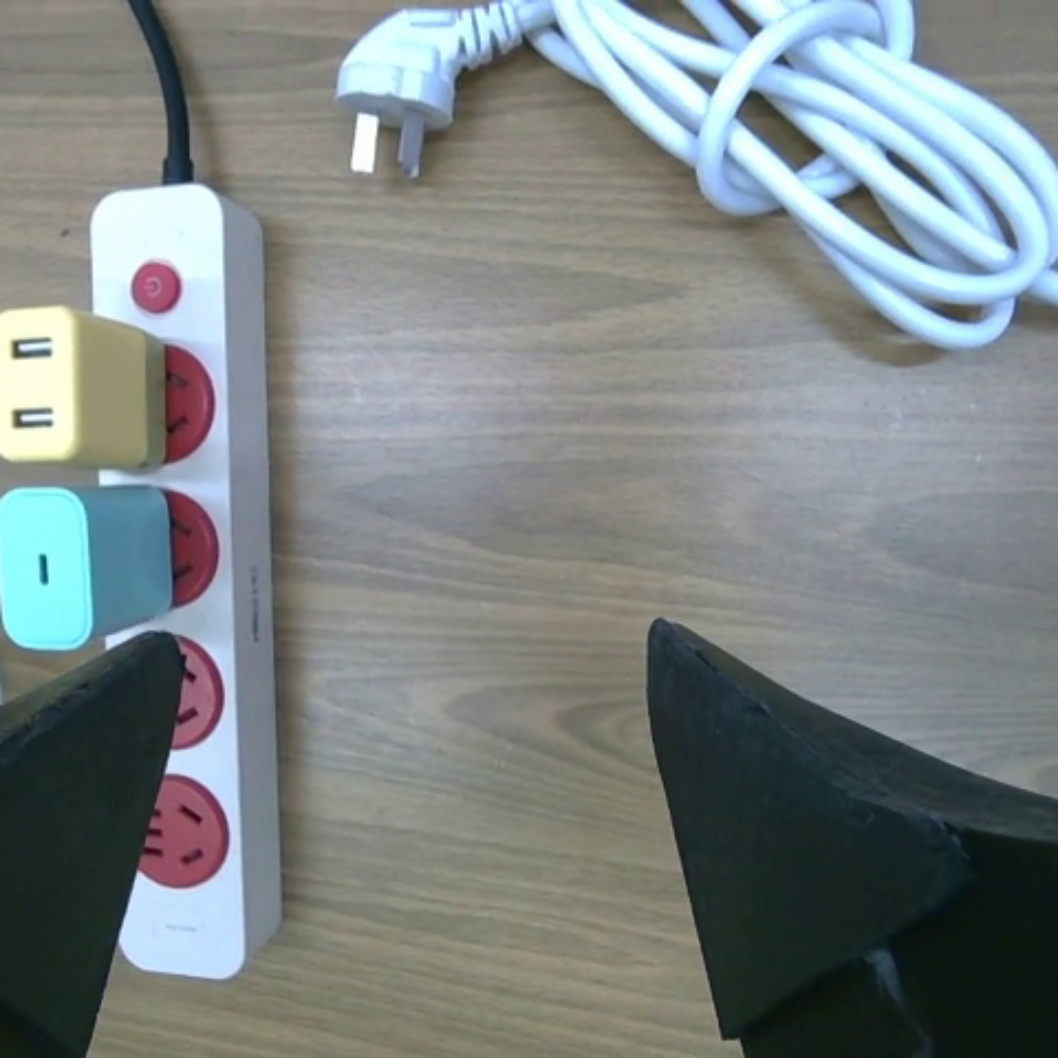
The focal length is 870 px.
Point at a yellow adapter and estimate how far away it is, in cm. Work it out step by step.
Pixel: (80, 380)
Opposite edges: (79, 311), (79, 463)
Span in the image = 463 − 311 = 152 px
Actual span ≈ 3.9 cm
Distance = focal length × actual span / span in the image = 870 × 3.9 / 152 = 22.3 cm
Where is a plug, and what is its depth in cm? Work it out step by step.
Pixel: (80, 552)
Opposite edges: (82, 491), (85, 643)
Span in the image = √((85 − 82)² + (643 − 491)²) = 152 px
Actual span ≈ 3.9 cm
Distance = focal length × actual span / span in the image = 870 × 3.9 / 152 = 22.3 cm
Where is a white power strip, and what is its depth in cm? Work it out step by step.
Pixel: (179, 254)
Opposite edges: (174, 185), (204, 976)
Span in the image = √((204 − 174)² + (976 − 185)²) = 792 px
Actual span ≈ 24.6 cm
Distance = focal length × actual span / span in the image = 870 × 24.6 / 792 = 27.0 cm
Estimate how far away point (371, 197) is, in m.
0.28
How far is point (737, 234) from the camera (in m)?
0.26
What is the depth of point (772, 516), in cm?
25.9
